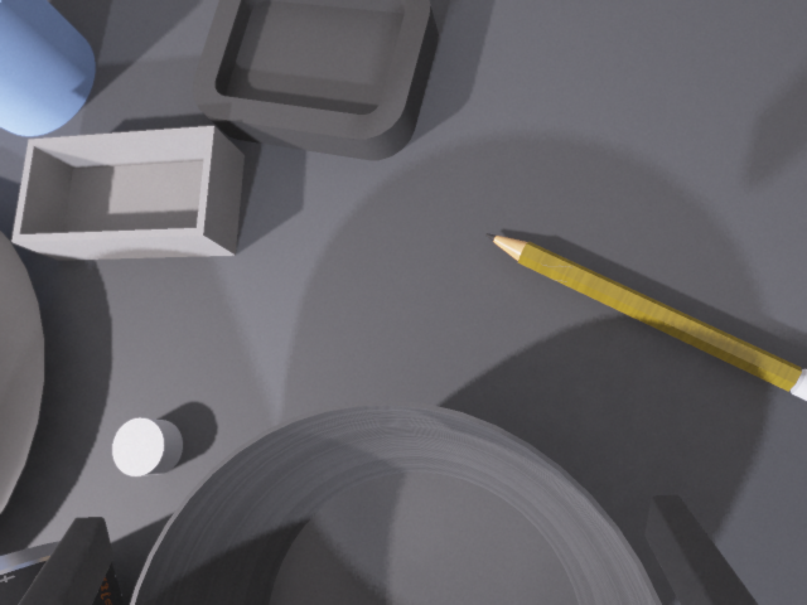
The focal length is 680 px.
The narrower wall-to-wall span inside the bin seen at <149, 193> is 3.2 centimeters.
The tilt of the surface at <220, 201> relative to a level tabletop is 90°.
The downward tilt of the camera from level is 72°.
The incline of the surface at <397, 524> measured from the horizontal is 0°.
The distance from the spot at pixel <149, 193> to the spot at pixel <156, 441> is 9.0 centimeters.
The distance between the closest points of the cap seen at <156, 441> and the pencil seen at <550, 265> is 11.9 centimeters.
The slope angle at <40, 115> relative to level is 87°.
